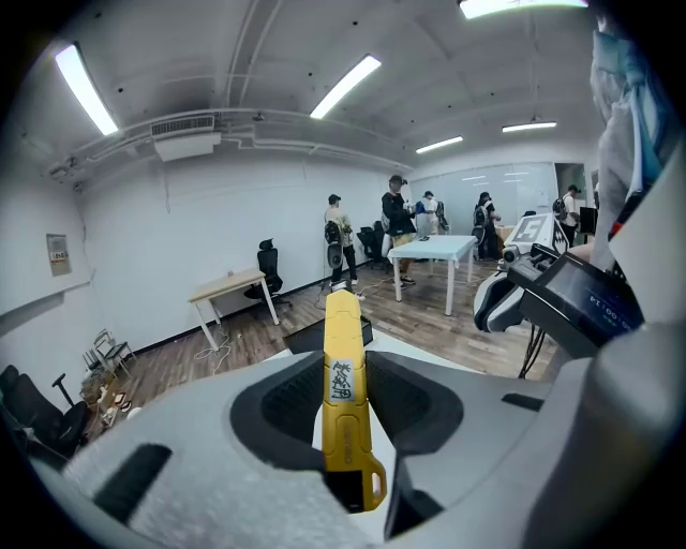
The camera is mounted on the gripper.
[INFO] the knife at pixel column 344, row 321 depth value (m): 0.12
[INFO] camera-to-point at column 379, row 310 distance (m): 2.04
[INFO] nearest to cam (the point at column 230, row 182|the point at column 460, row 189): point at column 230, row 182
